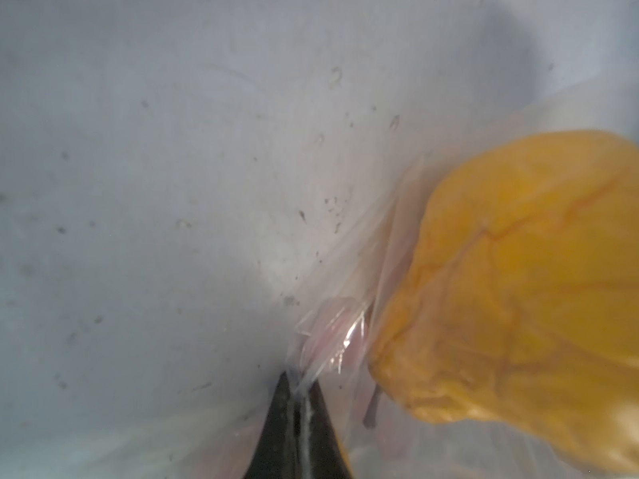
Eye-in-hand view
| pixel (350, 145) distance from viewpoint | 7 cm. |
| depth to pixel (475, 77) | 7 cm. |
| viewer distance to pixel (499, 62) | 7 cm. |
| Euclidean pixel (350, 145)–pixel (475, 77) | 4 cm. |
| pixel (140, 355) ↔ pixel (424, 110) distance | 9 cm. |
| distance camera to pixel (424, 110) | 7 cm. |
